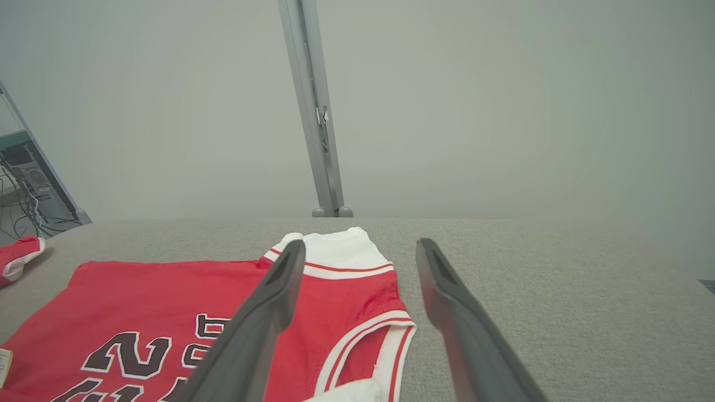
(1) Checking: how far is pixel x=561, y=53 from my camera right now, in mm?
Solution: 506
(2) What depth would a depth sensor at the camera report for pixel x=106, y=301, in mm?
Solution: 312
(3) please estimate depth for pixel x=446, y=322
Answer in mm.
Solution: 76
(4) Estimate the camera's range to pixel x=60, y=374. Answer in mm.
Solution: 233
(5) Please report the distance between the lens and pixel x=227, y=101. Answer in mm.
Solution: 687
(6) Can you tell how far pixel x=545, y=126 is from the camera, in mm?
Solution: 572
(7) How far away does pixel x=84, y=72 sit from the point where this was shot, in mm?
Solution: 719
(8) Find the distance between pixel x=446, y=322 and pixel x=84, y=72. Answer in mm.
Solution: 1070
